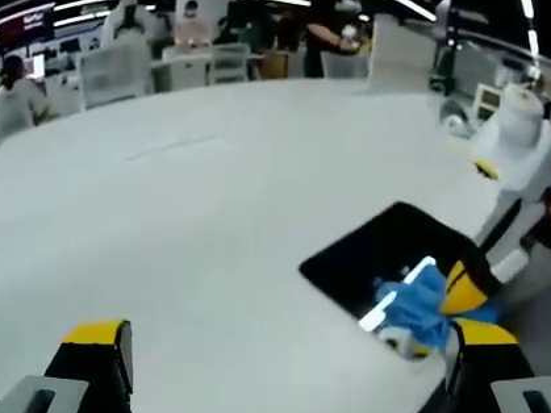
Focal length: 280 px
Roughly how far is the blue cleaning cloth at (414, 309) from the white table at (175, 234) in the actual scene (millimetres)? roughly 279 millimetres
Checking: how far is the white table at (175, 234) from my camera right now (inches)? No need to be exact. About 13 inches from the camera.
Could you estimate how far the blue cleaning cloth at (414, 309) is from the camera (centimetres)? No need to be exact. It's 23 centimetres away.
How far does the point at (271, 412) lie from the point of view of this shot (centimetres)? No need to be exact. Approximately 16 centimetres.
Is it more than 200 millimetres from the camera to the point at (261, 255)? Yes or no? yes
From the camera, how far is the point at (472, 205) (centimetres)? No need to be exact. Looks like 41 centimetres.
